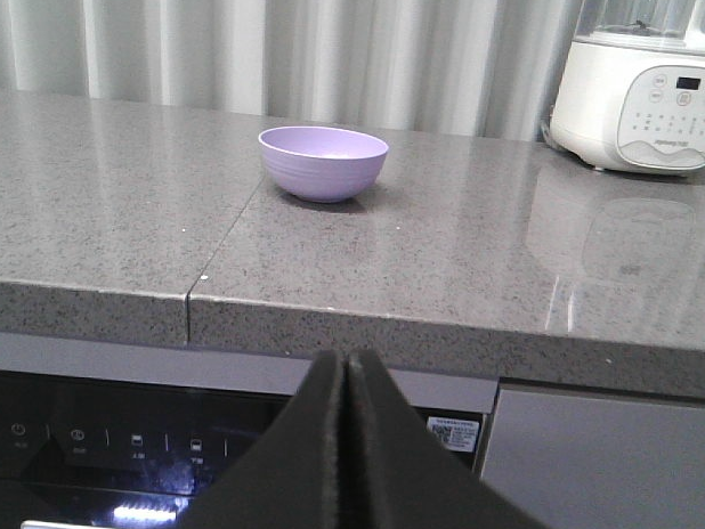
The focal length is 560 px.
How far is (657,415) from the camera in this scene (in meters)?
0.42

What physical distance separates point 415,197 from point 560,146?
400 millimetres

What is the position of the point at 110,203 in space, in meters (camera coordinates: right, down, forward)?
(-0.226, -0.057, 0.529)

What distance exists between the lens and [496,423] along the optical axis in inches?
17.27

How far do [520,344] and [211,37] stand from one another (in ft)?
2.64

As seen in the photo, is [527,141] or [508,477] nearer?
[508,477]

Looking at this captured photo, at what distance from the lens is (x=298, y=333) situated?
1.300 feet

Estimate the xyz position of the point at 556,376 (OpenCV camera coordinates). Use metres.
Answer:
(0.142, 0.079, 0.403)

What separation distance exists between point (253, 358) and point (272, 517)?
354 mm

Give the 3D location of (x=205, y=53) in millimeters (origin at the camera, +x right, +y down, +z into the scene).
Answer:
(-251, -364, 969)

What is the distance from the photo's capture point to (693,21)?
0.76 m

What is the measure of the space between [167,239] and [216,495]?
16.69 inches

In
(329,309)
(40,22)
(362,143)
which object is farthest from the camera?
(40,22)

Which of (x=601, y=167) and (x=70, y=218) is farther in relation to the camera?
(x=601, y=167)

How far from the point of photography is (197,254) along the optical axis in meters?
0.45

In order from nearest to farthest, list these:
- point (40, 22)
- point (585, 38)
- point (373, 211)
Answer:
point (373, 211) < point (585, 38) < point (40, 22)

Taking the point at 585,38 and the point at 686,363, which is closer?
the point at 686,363

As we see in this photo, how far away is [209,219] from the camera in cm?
51.6

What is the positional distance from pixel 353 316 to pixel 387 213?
0.676 feet

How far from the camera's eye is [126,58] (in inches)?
38.29

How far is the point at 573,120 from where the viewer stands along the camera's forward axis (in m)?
0.83

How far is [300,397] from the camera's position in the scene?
9.7 centimetres

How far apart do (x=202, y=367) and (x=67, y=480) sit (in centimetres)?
17.0
